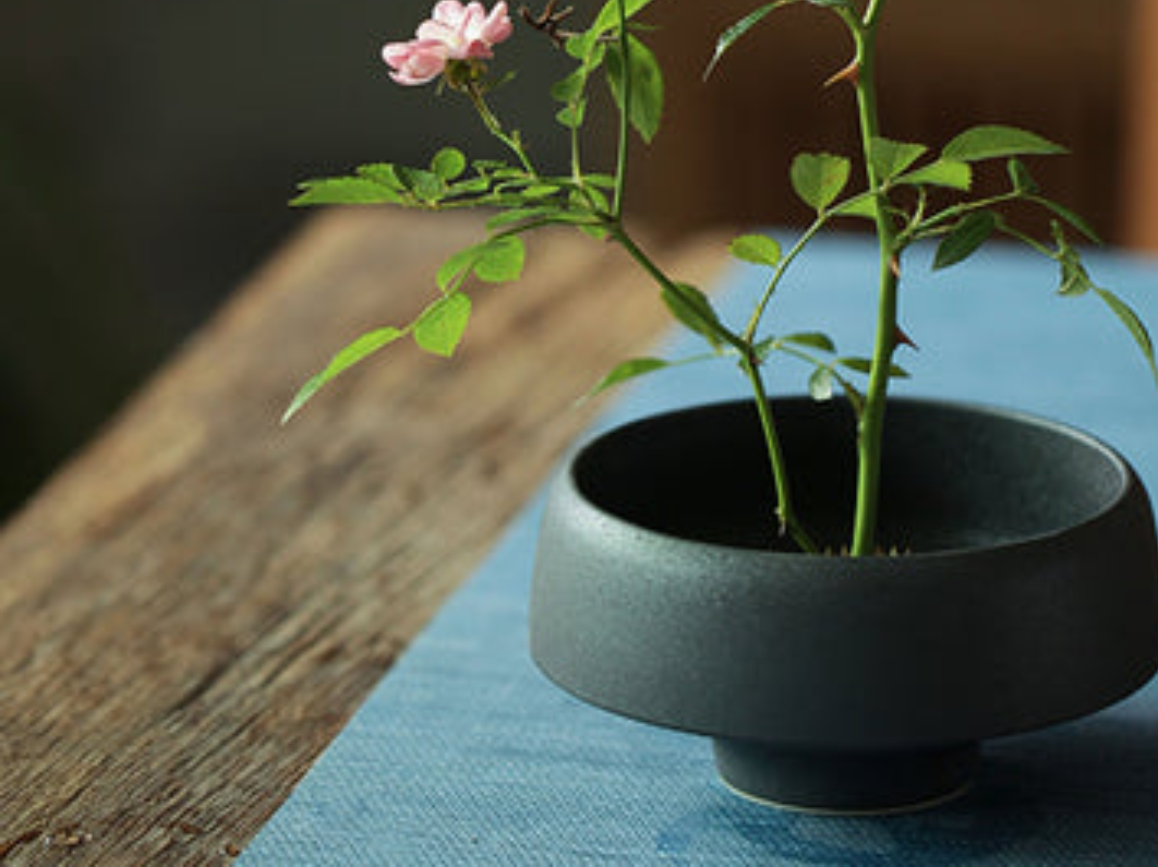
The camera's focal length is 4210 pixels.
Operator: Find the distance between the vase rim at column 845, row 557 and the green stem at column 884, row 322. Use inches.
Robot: Approximately 2.6 inches
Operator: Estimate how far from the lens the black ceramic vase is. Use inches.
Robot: Approximately 39.5 inches
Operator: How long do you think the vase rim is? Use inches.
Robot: Approximately 5.7 inches
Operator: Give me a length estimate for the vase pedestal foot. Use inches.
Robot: Approximately 2.5 inches
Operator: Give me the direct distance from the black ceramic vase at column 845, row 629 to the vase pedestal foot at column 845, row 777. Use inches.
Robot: Approximately 3.3 inches
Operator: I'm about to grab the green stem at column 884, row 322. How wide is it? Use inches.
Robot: Approximately 0.2 inches
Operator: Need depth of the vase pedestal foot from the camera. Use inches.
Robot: Approximately 42.2 inches
